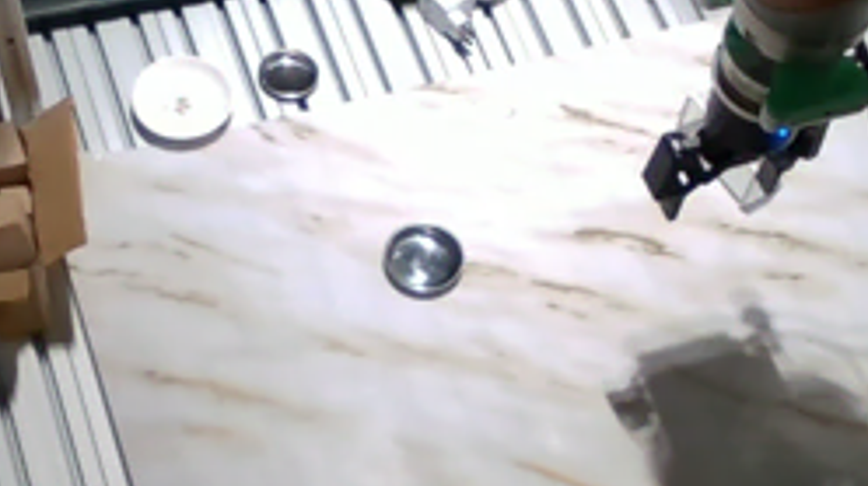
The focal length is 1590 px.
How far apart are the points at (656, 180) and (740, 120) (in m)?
0.101
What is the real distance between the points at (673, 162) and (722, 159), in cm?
4.5
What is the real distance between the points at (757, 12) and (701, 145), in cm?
17.1
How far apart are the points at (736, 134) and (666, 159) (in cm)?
6.6
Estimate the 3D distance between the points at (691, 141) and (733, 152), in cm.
3.7
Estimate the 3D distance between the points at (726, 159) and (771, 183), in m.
0.097
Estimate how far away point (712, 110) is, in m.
1.219
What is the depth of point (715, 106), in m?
1.212
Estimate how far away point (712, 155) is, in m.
1.247
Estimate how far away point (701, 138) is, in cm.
123.9
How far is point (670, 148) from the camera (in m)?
1.235
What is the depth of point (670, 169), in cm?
124.2
